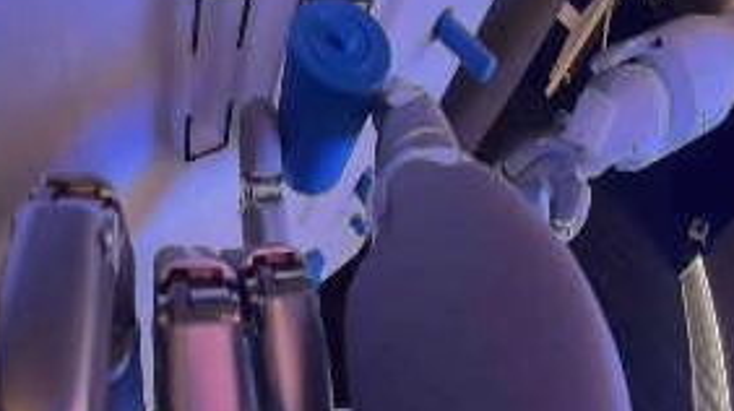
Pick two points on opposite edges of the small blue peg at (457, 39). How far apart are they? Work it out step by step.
True span ≈ 4.4 cm
Opposite edges: (438, 19), (492, 76)
Apparent span = sqrt((492 - 438)^2 + (76 - 19)^2) = 79 px
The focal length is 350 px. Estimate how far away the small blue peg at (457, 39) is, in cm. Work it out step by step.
Depth = focal length * true span / apparent span = 350 * 4.4 / 79 = 19.5 cm
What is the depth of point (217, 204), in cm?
17.5
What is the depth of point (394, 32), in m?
0.187
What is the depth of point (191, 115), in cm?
11.3
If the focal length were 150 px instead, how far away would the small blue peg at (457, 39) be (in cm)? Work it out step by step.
Depth = focal length * true span / apparent span = 150 * 4.4 / 79 = 8.4 cm
